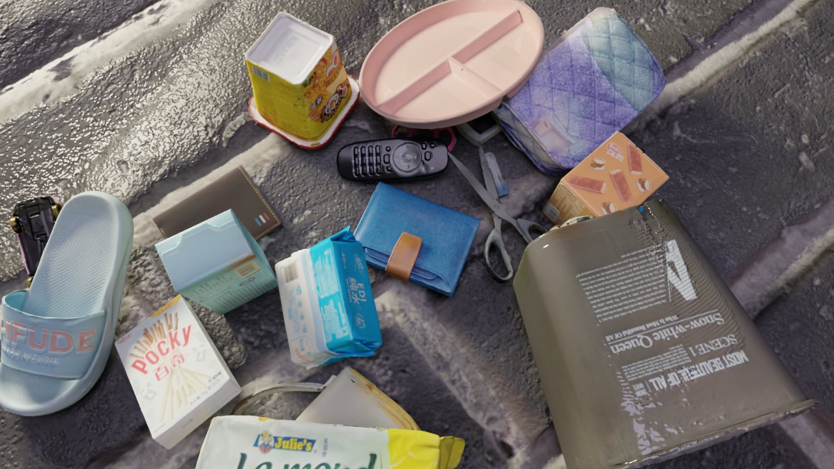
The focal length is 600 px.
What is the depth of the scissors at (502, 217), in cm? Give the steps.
Edge pixels: (456, 157), (498, 282)
Physical size across the line of sight: about 15.3 cm
Size in the image = sqrt((498 - 456)^2 + (282 - 157)^2) = 132 px
Distance = focal length * physical size / size in the image = 600 * 15.3 / 132 = 69.5 cm
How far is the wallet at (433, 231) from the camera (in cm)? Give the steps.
Edge pixels: (360, 217), (467, 258)
Physical size across the line of sight: about 13.1 cm
Size in the image = sqrt((467 - 360)^2 + (258 - 217)^2) = 115 px
Distance = focal length * physical size / size in the image = 600 * 13.1 / 115 = 68.3 cm
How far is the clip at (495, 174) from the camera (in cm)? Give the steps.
Edge pixels: (489, 152), (504, 196)
Physical size across the line of sight: about 5.7 cm
Size in the image = sqrt((504 - 489)^2 + (196 - 152)^2) = 46 px
Distance = focal length * physical size / size in the image = 600 * 5.7 / 46 = 74.3 cm
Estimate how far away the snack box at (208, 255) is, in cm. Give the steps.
Edge pixels: (173, 289), (260, 246)
Physical size across the line of sight: about 9.7 cm
Size in the image = sqrt((260 - 173)^2 + (289 - 246)^2) = 97 px
Distance = focal length * physical size / size in the image = 600 * 9.7 / 97 = 60.0 cm
